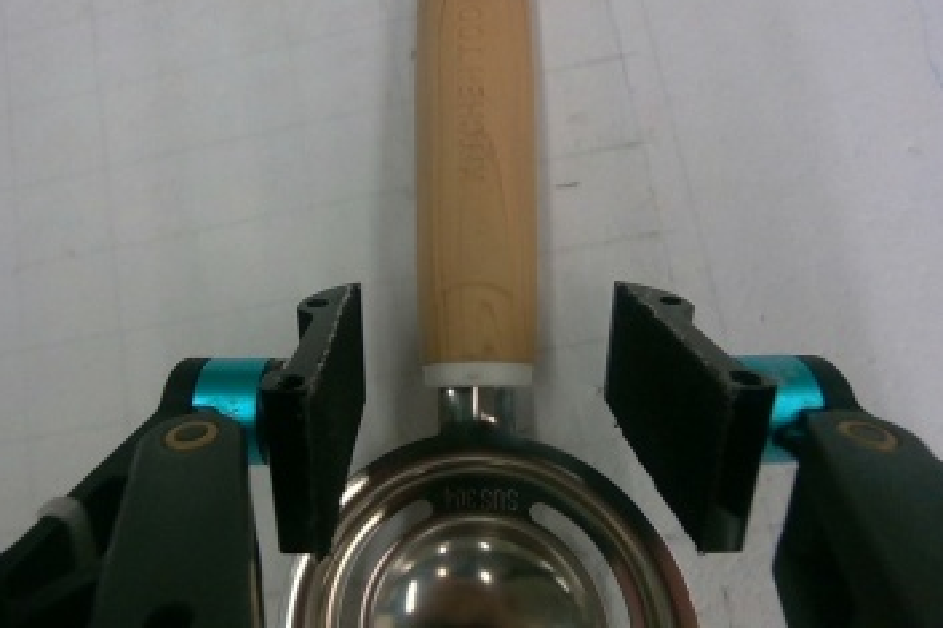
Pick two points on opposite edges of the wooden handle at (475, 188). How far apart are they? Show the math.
True span ~ 2.2 cm
Opposite edges: (418, 188), (535, 188)
Span in pixels = 535 - 418 = 117 px
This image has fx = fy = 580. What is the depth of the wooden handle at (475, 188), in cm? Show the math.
Depth = focal length * true span / span in pixels = 580 * 2.2 / 117 = 10.9 cm
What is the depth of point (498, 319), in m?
0.103
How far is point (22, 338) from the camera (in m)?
0.132
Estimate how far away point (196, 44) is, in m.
0.135
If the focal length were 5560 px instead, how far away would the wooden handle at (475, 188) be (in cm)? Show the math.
Depth = focal length * true span / span in pixels = 5560 * 2.2 / 117 = 104.5 cm
